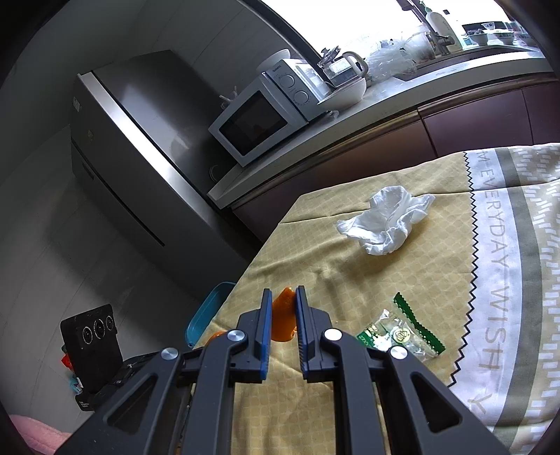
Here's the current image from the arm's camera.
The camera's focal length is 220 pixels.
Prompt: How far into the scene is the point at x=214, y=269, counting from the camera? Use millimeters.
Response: Roughly 1034 mm

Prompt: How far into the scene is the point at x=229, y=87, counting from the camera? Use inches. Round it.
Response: Roughly 33 in

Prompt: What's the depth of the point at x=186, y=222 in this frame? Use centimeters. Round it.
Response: Roughly 82 cm

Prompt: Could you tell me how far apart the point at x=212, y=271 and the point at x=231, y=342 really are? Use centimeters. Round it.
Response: Roughly 106 cm

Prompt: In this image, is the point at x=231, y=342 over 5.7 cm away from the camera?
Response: Yep

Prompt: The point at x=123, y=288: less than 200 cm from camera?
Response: Yep

